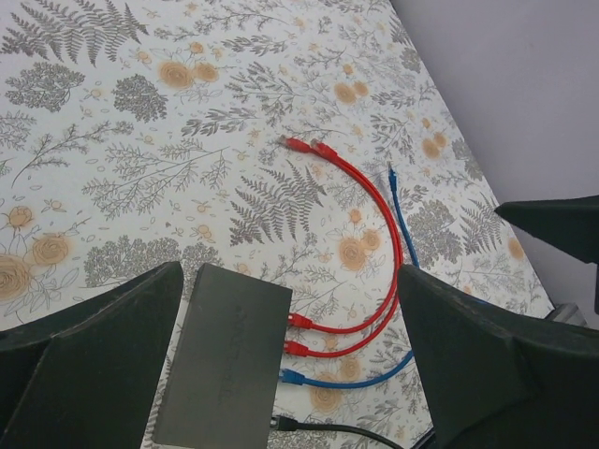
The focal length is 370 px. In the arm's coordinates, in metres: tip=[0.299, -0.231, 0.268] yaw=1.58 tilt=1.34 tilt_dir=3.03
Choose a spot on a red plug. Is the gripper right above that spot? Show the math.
Red plug: at (294, 348)
Where the gripper would land: (169, 343)
Gap right in the image ≈ 0.124 m
Gap up in the image ≈ 0.000 m
Image right, in the arm's axes = (cos(yaw), sin(yaw)) = (cos(1.58), sin(1.58)) = (-0.009, 1.000)
Image up, in the arm's axes = (-sin(yaw), cos(yaw)) = (-1.000, -0.009)
Move = gap right × image right + gap up × image up = 0.124 × (-0.009, 1.000) + 0.000 × (-1.000, -0.009) = (-0.001, 0.124) m
Target = tip + move = (0.299, -0.231) + (-0.001, 0.124) = (0.298, -0.107) m
Distance to move = √((-0.001)² + 0.124²) = 0.124 m
Lined up (within 0.02 m)? 0.124 ≥ 0.02, so no
